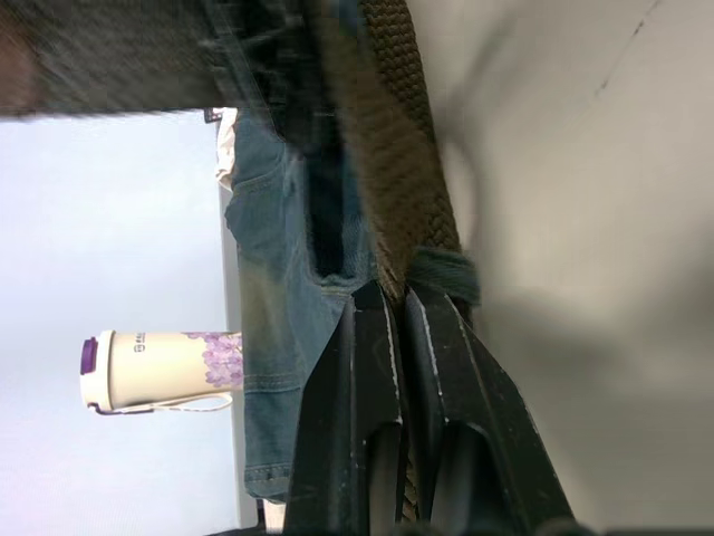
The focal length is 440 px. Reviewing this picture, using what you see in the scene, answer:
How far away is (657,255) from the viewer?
95mm

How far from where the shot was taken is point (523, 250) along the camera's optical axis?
13.1 centimetres

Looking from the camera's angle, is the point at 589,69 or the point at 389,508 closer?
the point at 389,508

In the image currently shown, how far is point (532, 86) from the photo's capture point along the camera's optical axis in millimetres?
129

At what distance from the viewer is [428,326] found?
7.2cm

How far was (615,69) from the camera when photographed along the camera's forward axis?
0.104 meters

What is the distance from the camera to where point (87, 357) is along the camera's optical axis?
43.1cm

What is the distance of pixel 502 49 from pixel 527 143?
0.035 m

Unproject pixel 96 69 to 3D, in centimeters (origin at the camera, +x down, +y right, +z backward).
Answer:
(-4.8, -6.5, -11.0)

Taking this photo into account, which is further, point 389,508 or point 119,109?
point 119,109

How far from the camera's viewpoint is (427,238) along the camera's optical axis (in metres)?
0.116

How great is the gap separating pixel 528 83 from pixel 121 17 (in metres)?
0.111

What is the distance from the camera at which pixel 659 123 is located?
9.4cm

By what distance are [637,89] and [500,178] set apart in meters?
0.048

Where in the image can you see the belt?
(395,133)

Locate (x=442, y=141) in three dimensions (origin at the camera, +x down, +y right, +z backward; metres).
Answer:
(-0.047, 0.034, -0.173)

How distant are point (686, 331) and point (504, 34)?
4.07 inches

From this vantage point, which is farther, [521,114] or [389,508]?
[521,114]
